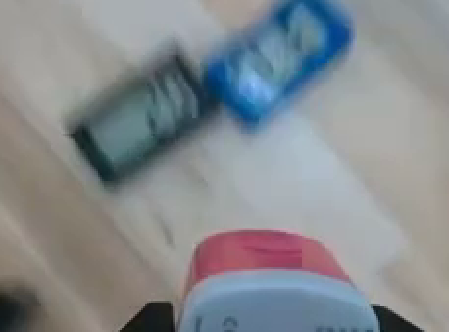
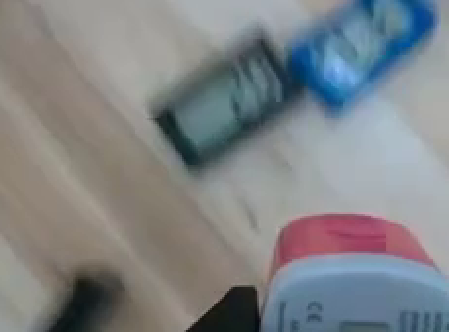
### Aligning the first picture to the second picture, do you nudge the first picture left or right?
right

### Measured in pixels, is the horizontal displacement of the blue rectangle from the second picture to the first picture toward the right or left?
left

